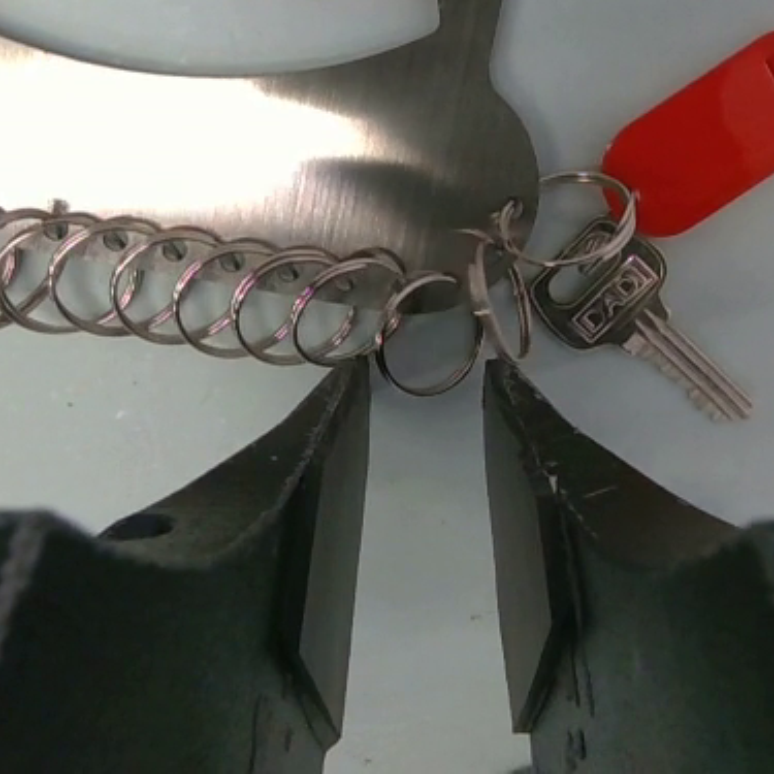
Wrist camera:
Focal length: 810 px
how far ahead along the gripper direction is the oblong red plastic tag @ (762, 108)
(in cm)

3.3 cm

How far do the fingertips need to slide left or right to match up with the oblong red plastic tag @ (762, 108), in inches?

right by 2.4 in

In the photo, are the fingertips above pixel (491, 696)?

yes

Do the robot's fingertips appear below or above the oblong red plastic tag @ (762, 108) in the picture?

below

